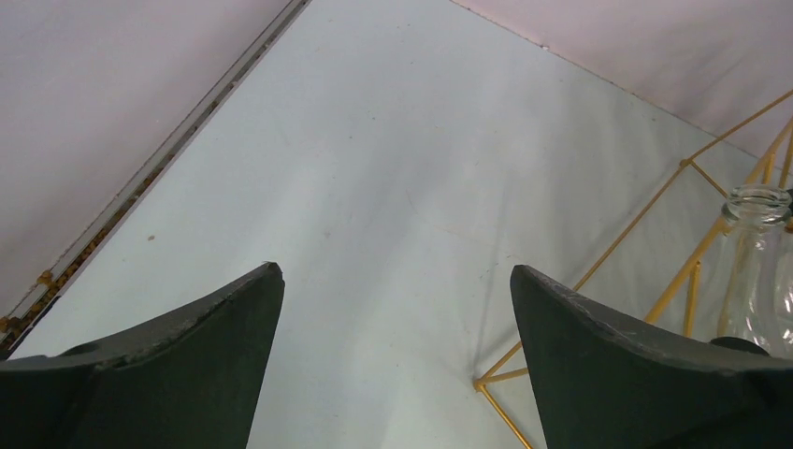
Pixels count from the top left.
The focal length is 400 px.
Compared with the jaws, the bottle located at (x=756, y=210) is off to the right.
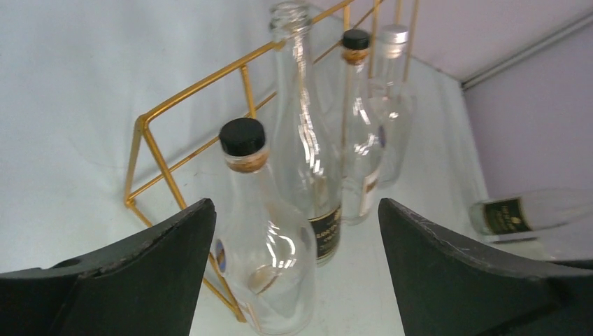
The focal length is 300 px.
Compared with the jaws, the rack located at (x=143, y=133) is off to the left.
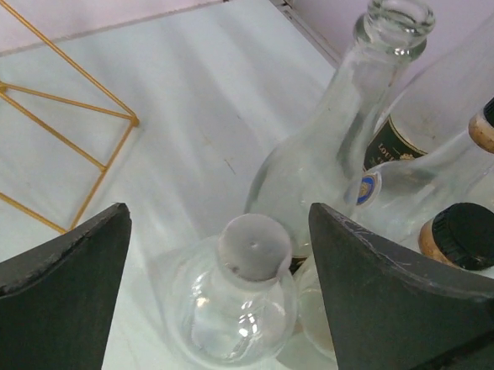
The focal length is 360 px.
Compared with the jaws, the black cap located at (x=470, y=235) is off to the right.
